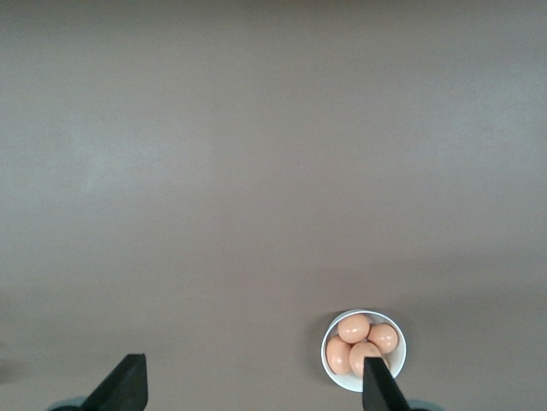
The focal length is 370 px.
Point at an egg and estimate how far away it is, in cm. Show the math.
Pixel: (353, 328)
Opposite edges: (339, 336), (367, 322)
Span in pixels = √((367 − 339)² + (336 − 322)²) = 31 px
Actual span ≈ 4.4 cm
Distance = focal length × actual span / span in pixels = 370 × 4.4 / 31 = 52.5 cm
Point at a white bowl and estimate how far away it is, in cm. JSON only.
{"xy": [351, 381], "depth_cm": 51.7}
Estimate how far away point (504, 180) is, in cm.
53.2
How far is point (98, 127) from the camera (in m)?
0.53
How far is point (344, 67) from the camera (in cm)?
51.8
